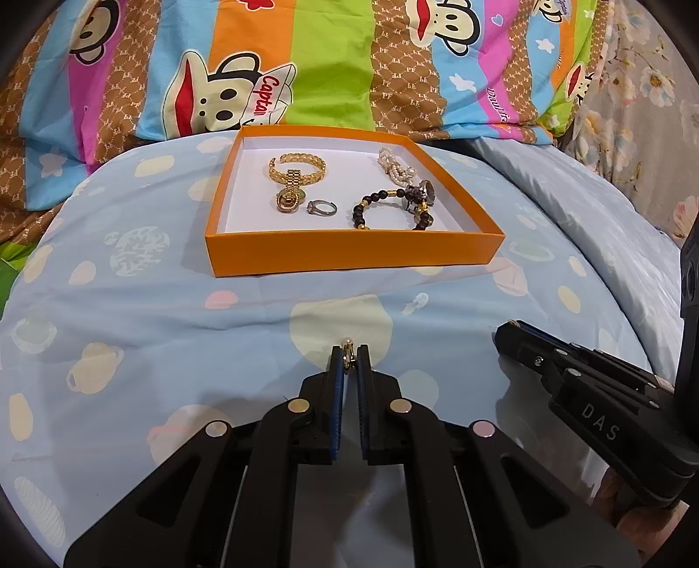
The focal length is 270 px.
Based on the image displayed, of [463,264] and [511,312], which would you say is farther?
[463,264]

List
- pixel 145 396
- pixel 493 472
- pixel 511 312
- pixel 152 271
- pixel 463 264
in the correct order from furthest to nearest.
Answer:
pixel 463 264
pixel 511 312
pixel 152 271
pixel 145 396
pixel 493 472

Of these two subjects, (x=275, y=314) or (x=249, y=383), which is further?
(x=275, y=314)

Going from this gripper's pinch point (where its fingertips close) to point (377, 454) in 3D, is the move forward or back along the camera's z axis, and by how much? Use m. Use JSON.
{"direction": "back", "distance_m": 0.070}

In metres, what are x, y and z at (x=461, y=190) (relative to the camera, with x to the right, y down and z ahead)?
(0.105, -0.088, 0.227)

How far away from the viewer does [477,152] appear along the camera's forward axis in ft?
1.43

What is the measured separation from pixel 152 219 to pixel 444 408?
24.2cm

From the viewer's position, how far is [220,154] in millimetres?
257

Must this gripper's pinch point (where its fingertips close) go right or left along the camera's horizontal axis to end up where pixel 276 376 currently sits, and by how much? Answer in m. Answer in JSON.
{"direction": "left", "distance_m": 0.034}

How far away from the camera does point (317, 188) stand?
0.765 feet

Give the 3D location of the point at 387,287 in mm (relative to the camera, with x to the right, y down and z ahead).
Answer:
(24, 2, 166)

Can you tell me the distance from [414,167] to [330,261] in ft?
0.68

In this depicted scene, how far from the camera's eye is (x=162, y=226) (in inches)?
6.62

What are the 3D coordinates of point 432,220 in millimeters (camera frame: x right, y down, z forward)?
(73, -56, 225)

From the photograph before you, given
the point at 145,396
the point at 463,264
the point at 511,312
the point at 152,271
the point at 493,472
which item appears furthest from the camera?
the point at 463,264

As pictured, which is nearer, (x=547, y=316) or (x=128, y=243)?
(x=128, y=243)

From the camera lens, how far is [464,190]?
0.728 ft

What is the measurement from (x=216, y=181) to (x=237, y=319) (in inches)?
6.11

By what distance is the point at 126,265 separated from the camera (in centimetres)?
13.8

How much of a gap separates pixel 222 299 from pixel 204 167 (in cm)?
17.9

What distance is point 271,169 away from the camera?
0.760 feet

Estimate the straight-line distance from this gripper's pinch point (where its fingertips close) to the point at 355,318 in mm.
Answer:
23

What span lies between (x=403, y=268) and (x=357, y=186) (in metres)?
0.11

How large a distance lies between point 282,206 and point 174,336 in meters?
0.13

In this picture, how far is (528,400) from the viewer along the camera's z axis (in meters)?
0.12

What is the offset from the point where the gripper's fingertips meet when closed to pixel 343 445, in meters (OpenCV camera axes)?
(-0.002, 0.036, -0.028)

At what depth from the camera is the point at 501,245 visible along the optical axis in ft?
0.75
